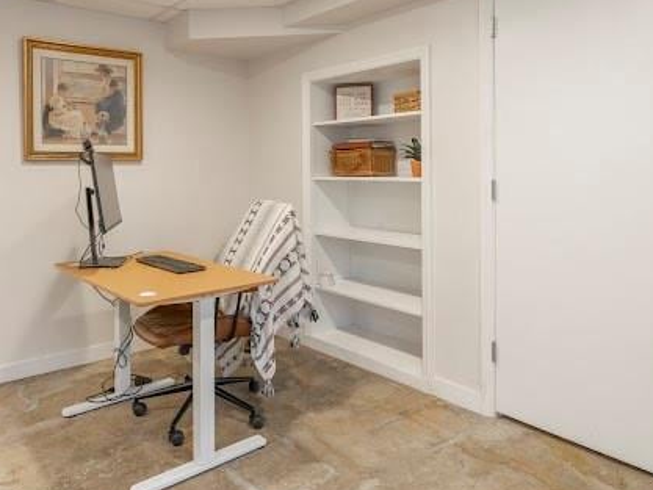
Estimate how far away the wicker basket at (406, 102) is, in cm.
301.6
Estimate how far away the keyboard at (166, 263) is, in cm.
258.7
